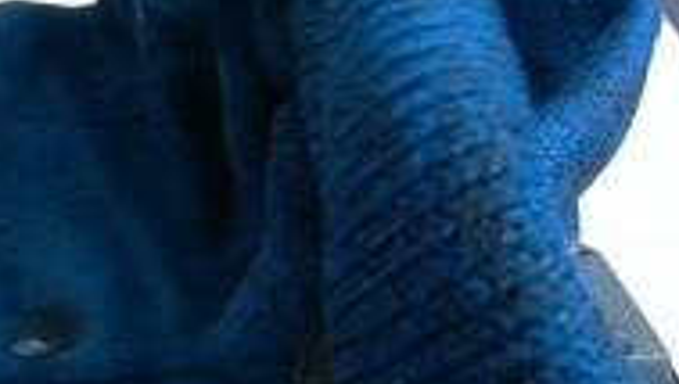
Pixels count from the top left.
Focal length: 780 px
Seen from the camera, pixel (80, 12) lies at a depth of 207 millimeters.
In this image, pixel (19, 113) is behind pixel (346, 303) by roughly 117 millimeters.
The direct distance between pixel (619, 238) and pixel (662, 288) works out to 27 millimeters.
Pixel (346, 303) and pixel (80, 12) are 157 millimeters apart.
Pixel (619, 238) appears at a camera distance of 310 millimeters.
